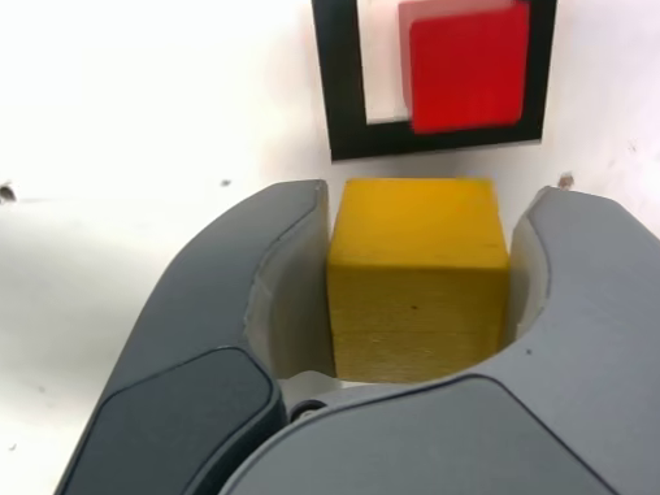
1. Please give distance of the red cube at <467, 61> from pixel <368, 134>. Round it.
6 centimetres
2. Which is nearer to the camera, would you say: pixel <35, 463> or the red cube at <467, 61>?
the red cube at <467, 61>
3. how far away is pixel <508, 42> from the camera in this shot
Round it.
17 centimetres
4. how far apart pixel <433, 108> and pixel <81, 350>
Round it.
26 centimetres
5. Please compare pixel <81, 350> and pixel <368, 134> and say which is nearer to the camera.
pixel <368, 134>
6. Between pixel <564, 60> and pixel <508, 42>, how far is it? Round it.
6 centimetres
7. Okay, pixel <433, 108> versus pixel <187, 213>: which one's closer to the camera?
pixel <433, 108>
8. Straight-line distance, pixel <187, 213> to pixel <35, 463>? Round it.
26 centimetres
